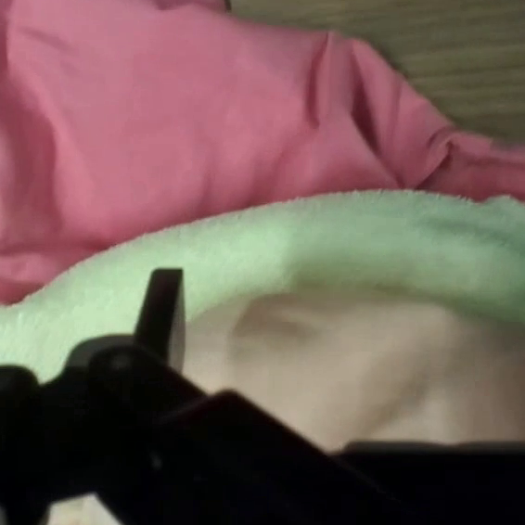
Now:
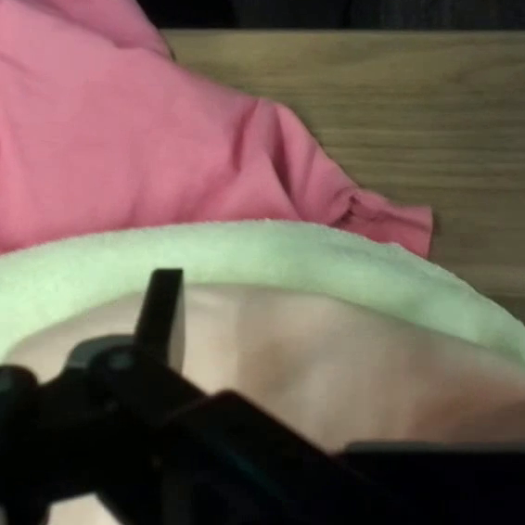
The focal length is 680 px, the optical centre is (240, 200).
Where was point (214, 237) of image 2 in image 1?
[299, 222]
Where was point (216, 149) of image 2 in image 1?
[288, 105]
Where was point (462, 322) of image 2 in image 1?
out of view
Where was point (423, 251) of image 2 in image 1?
out of view
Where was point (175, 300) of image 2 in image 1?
on the gripper
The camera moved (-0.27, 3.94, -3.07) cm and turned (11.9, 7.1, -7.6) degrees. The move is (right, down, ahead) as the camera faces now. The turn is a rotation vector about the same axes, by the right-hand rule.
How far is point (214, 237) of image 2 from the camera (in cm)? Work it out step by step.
Match in image 1: (299, 222)
Lens distortion: small
Without the rotation = (299, 222) rotated by (-11.9, -7.1, 7.6) degrees = (202, 368)
Shift in y = 368 - 237 = 131 px
Pixels from centre = 368 - 200 = 168 px
Depth = (focal length · move down - pixels from centre · move ahead) / shift = (680 · 3.94 - 168 · (-3.07)) / 131 = (2679.2 - (-515.76)) / 131 = 3194.96 / 131 = 24.4 cm
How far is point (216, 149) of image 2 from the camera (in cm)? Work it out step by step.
Match in image 1: (288, 105)
Lens distortion: small
Without the rotation = (288, 105) rotated by (-11.9, -7.1, 7.6) degrees = (206, 248)
Shift in y = 248 - 149 = 99 px
Pixels from centre = 248 - 200 = 48 px
Depth = (focal length · move down - pixels from centre · move ahead) / shift = (680 · 3.94 - 48 · (-3.07)) / 99 = (2679.2 - (-147.36)) / 99 = 2826.56 / 99 = 28.6 cm
